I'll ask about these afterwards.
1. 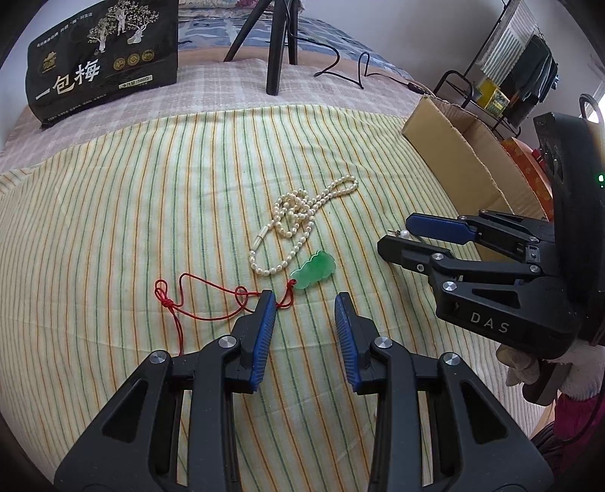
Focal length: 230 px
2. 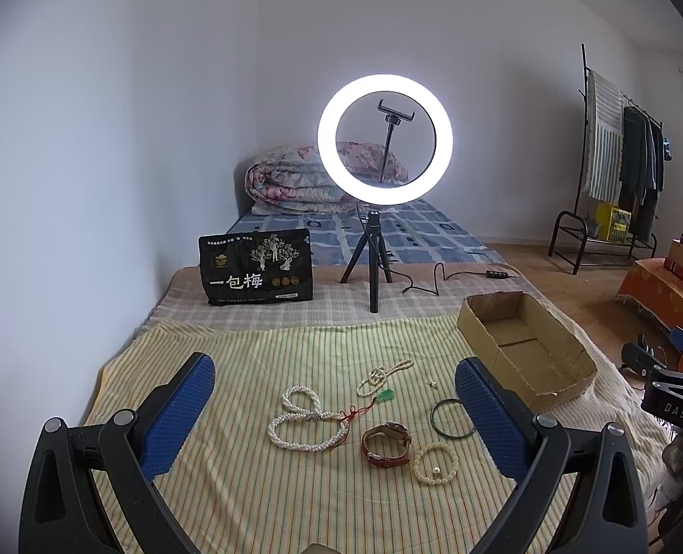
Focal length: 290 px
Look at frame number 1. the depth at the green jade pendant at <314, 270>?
around 14.1 centimetres

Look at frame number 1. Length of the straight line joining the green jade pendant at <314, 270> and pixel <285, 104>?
around 19.2 centimetres

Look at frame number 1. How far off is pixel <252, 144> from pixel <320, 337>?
around 15.7 centimetres

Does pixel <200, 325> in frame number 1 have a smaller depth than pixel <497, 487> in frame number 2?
yes

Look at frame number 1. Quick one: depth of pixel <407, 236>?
around 17.3 centimetres

